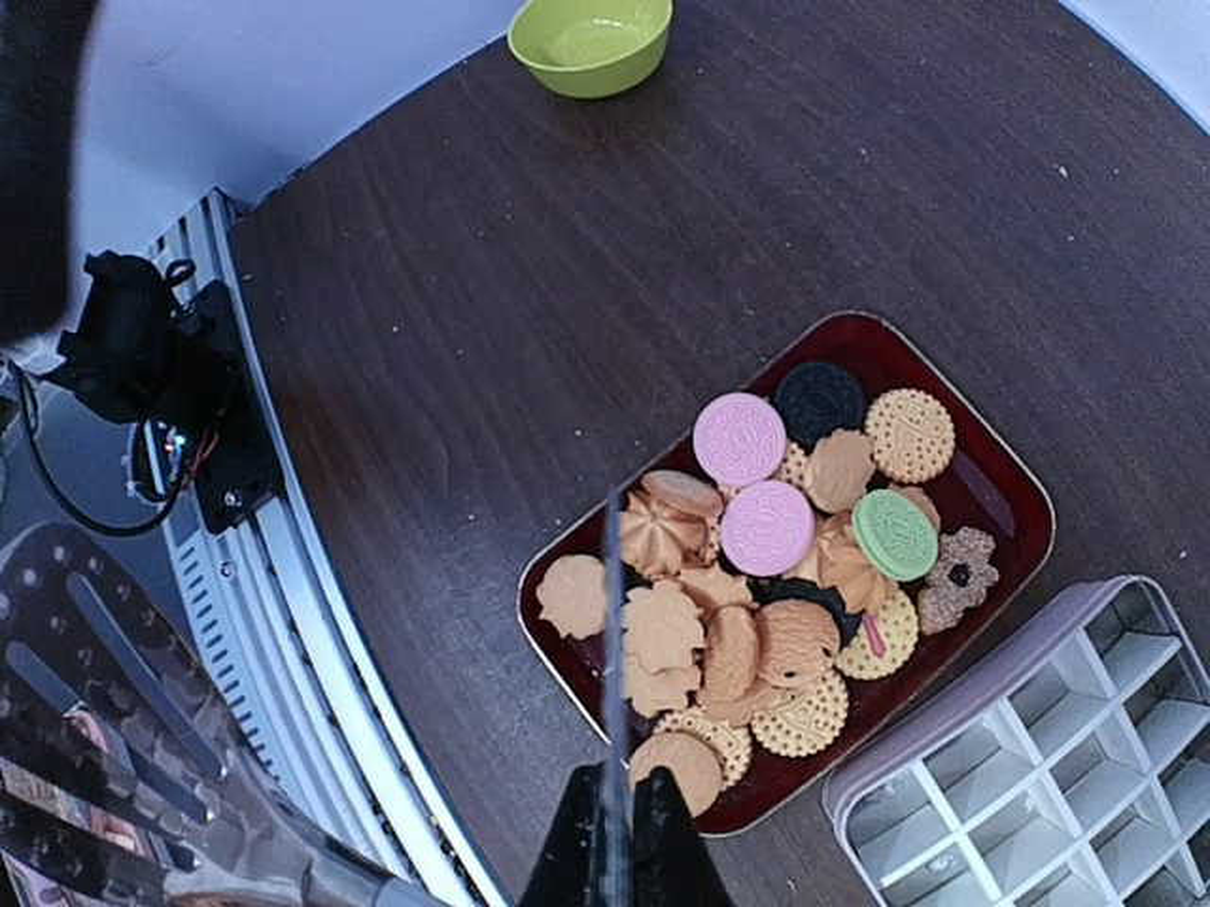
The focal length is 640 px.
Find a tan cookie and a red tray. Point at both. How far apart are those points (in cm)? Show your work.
Tan cookie: at (573, 596), depth ≈ 30.4 cm
Red tray: at (989, 492), depth ≈ 28.5 cm
Difference across the image ≈ 21.4 cm
Depth difference = 30.4 - 28.5 = 1.9 cm
Straight-line distance = √(difference across the image² + depth difference²) = √(21.4² + 1.9²) = 21.5 cm
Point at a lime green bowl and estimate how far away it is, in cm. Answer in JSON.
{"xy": [590, 48], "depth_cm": 40.4}
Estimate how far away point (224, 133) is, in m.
0.434
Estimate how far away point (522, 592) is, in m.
0.306
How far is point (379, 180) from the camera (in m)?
0.427
